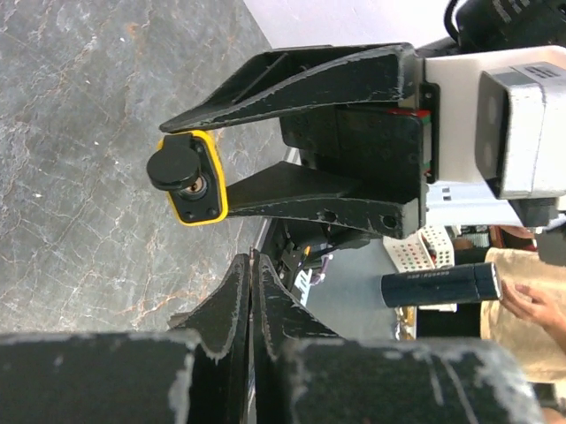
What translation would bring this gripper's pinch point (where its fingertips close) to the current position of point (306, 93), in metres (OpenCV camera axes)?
(0.023, -0.074, 0.030)

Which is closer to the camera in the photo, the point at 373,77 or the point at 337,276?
the point at 373,77

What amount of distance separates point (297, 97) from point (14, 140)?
22.2cm

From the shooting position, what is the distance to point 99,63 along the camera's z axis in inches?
13.53

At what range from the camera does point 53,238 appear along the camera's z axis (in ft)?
0.906

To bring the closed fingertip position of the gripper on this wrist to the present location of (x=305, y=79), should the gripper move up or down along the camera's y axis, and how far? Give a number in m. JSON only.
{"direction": "up", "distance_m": 0.080}

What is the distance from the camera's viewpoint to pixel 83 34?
335 millimetres

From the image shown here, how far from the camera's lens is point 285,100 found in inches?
7.16

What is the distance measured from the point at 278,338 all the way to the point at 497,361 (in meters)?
0.044

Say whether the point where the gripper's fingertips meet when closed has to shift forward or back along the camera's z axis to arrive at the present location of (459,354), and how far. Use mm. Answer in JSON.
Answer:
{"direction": "back", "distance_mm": 115}

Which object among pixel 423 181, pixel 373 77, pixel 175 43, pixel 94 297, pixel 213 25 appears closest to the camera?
pixel 373 77

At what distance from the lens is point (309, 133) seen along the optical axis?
0.764ft

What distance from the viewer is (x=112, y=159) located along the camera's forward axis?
33.5cm

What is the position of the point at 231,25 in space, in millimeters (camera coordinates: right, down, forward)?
(-75, -269, 546)

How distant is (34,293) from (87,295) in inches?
1.57

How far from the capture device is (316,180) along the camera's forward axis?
222 mm

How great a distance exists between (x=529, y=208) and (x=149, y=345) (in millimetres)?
157

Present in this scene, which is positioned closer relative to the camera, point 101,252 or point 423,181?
point 423,181

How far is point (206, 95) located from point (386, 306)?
575 mm

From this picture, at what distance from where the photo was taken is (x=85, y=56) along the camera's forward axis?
0.331m

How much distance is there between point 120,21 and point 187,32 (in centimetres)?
10.1

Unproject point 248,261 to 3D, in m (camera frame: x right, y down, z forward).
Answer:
(-0.012, 0.017, 0.133)

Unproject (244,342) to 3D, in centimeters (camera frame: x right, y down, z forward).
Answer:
(-0.7, 2.5, 7.2)

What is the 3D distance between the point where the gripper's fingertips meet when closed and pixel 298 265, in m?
0.397

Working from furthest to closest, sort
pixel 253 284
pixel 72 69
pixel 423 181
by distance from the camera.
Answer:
pixel 72 69, pixel 423 181, pixel 253 284

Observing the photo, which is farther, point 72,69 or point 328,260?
point 328,260

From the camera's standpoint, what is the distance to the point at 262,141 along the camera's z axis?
0.550 meters
